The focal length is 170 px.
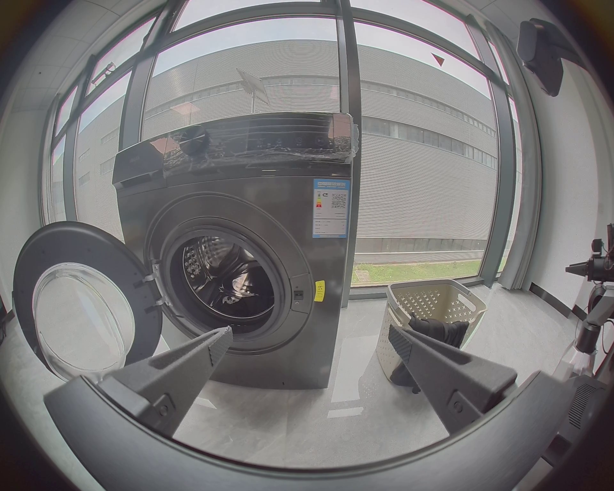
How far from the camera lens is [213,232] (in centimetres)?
31.5

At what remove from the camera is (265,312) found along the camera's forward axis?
0.467m

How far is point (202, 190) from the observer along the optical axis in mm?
283

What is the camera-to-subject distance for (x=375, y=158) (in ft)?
2.770

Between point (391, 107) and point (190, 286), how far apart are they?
130.1 centimetres

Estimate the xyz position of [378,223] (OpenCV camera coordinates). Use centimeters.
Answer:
(44.5, -13.4, 97.5)

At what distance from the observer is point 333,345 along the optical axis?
419 millimetres

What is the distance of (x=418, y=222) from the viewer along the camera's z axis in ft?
3.210

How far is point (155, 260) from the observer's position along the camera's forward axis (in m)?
0.339

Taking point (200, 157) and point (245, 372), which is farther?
point (245, 372)

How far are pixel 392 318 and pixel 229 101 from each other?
134.2 cm

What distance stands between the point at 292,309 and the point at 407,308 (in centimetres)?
57.2

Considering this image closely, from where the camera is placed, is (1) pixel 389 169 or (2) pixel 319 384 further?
(1) pixel 389 169

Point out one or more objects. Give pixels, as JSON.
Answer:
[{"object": "wide-swung door", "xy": [83, 307]}]

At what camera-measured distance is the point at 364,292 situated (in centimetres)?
107.5

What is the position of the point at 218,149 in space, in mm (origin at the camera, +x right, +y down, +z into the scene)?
(-159, -175, 254)

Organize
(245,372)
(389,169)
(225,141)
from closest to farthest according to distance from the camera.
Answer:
1. (225,141)
2. (245,372)
3. (389,169)

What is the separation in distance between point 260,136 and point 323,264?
0.269 m
